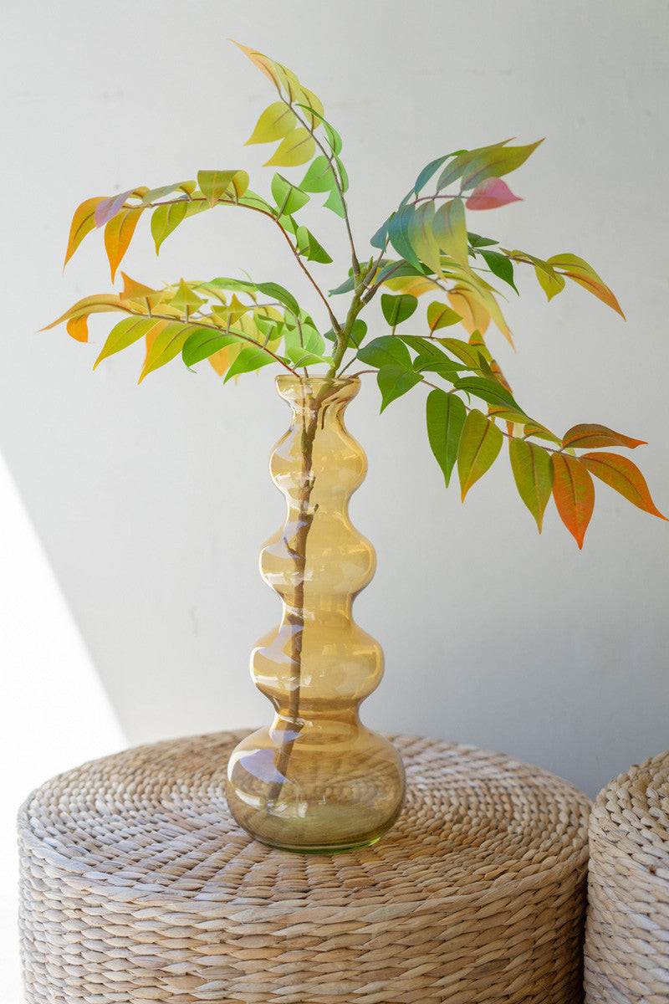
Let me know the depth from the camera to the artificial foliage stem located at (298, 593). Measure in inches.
About 41.0 in from the camera.
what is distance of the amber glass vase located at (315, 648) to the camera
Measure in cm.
I'd say 103.6 cm.
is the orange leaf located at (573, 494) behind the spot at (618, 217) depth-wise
Nope.
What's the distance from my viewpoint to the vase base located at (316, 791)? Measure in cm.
Close to 101.4 cm.
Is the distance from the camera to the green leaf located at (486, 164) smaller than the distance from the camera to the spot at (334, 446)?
Yep.
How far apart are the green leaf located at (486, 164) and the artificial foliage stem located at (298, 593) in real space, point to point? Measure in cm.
I'd say 34.0 cm.
